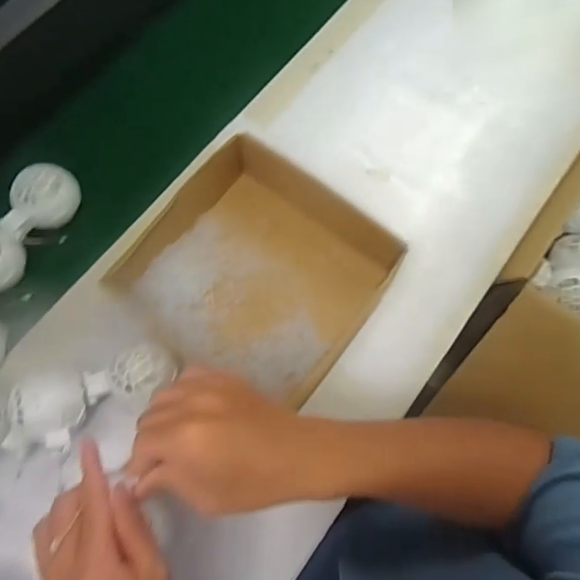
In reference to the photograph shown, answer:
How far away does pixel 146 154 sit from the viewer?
0.69 metres

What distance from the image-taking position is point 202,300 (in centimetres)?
46.7

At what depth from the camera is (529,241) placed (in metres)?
0.48

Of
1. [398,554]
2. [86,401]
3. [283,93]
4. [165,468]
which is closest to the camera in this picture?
[165,468]

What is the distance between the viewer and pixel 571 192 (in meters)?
0.49

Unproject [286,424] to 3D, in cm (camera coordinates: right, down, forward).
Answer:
(-0.3, 9.1, 32.3)

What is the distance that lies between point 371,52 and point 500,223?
265 millimetres

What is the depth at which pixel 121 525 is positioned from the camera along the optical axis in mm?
304

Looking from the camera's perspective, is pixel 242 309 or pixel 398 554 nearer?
pixel 398 554

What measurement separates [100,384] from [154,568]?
0.17 m

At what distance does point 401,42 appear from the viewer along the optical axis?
576 millimetres

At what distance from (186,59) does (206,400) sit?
595 millimetres

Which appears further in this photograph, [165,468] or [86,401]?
[86,401]

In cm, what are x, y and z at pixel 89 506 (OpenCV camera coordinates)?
(-12.8, 13.7, 30.3)

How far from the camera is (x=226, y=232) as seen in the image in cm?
48.3

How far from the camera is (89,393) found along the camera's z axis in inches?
16.54

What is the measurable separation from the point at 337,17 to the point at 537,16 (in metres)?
0.26

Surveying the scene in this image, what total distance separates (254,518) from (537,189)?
0.46 metres

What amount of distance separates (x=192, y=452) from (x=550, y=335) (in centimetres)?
34.6

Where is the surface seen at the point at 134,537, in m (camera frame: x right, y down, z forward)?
(-0.100, 0.158, 0.306)

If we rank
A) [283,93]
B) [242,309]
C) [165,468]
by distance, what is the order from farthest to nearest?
[283,93]
[242,309]
[165,468]

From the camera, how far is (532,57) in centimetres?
56.5

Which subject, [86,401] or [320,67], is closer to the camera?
[86,401]
